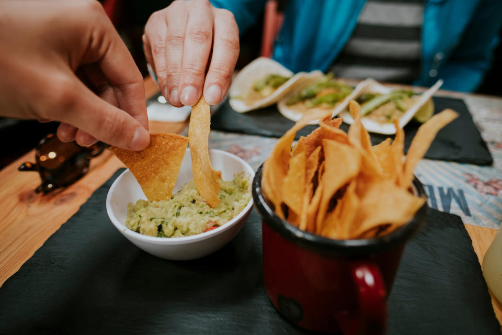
<question>Depth-wise, the black rim of mug at [330, 243] or the tortilla chip at [203, 153]: which comes first? Use a full sentence.</question>
<answer>Of the black rim of mug at [330, 243] and the tortilla chip at [203, 153], the shallower in depth is the black rim of mug.</answer>
<question>distance the tortilla chip at [203, 153] and the black rim of mug at [330, 243]
(in centimeters) Use a full sentence.</question>
<answer>Measured point to point, the tortilla chip at [203, 153] and the black rim of mug at [330, 243] are 14.2 cm apart.</answer>
<question>From where the camera is, is the surface at [78, 96] the more distant one compared to the surface at [8, 204]? True or false?</question>
<answer>False</answer>
